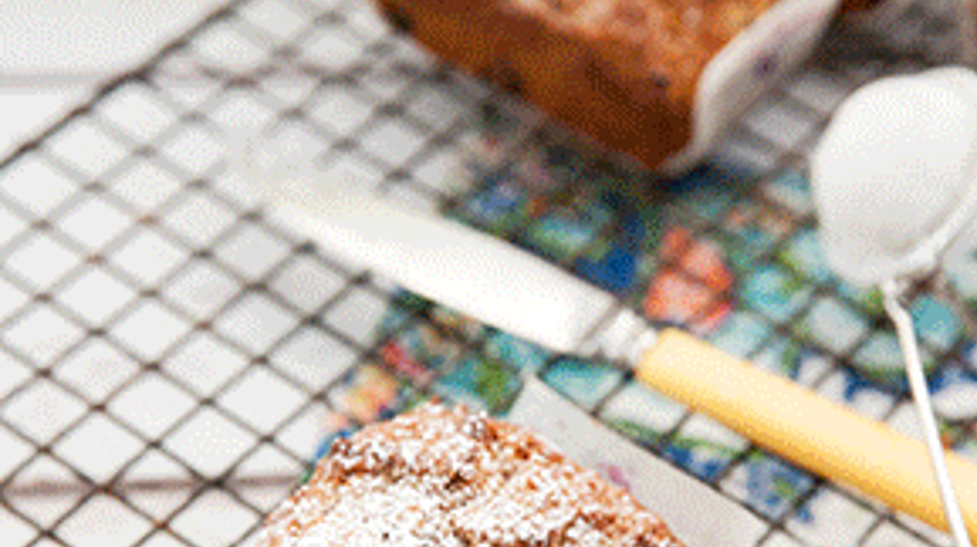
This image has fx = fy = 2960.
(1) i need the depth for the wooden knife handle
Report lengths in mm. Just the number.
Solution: 477
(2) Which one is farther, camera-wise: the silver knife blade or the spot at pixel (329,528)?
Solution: silver knife blade
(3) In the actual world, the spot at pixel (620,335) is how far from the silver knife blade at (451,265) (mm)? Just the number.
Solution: 35
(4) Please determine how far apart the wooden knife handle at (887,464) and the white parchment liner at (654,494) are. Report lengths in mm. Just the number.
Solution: 38
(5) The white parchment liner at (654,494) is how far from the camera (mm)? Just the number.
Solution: 474
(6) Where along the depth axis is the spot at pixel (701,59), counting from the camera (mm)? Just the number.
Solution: 535
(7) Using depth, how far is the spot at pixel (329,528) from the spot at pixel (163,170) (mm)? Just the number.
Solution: 137
